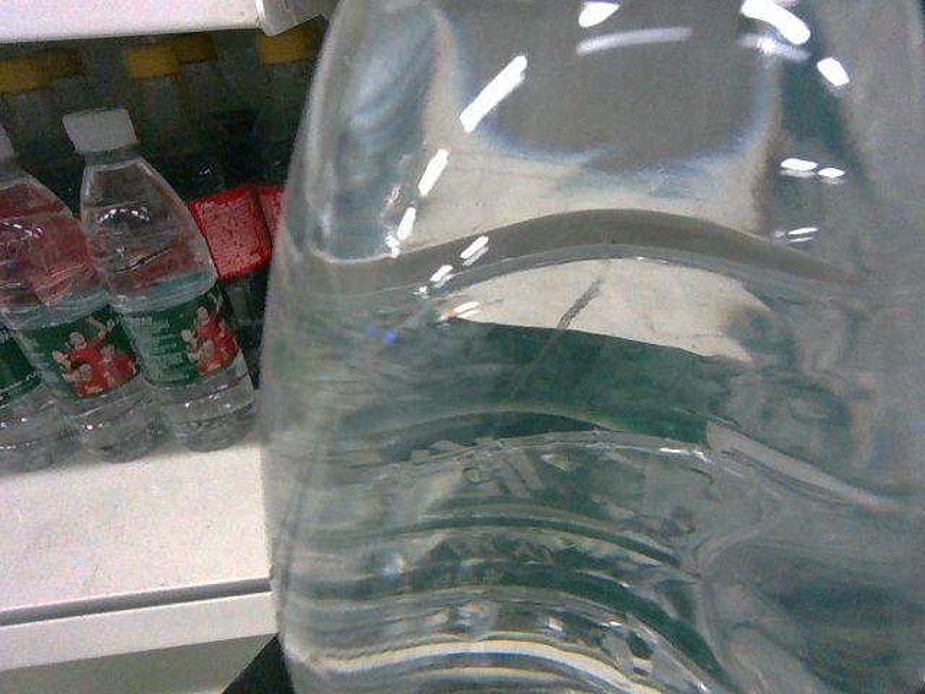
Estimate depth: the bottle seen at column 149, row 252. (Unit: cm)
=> approx. 33.5 centimeters
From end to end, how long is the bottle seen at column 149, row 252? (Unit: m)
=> approx. 0.220 meters
